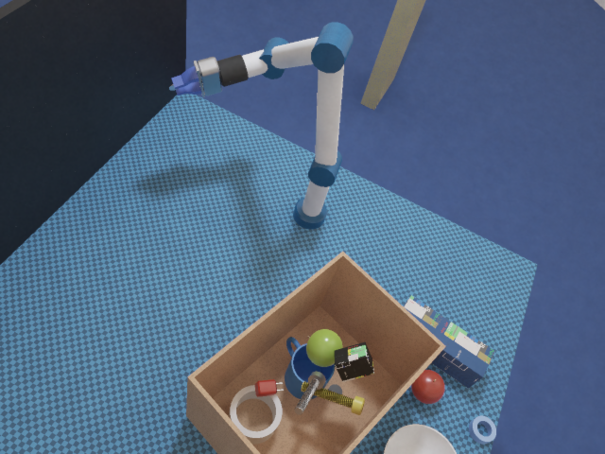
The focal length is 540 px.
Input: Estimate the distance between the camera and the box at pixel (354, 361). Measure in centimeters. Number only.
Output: 97.5
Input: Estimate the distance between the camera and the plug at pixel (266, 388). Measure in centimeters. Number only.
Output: 102.7
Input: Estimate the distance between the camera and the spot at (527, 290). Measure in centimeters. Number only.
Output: 136.9
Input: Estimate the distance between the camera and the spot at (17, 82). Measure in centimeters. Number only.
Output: 94.8
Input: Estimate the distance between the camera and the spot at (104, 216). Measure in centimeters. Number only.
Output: 126.7
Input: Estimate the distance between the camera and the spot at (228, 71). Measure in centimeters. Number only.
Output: 115.4
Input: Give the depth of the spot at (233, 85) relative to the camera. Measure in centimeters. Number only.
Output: 286.2
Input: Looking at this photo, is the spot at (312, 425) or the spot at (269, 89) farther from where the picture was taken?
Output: spot at (269, 89)
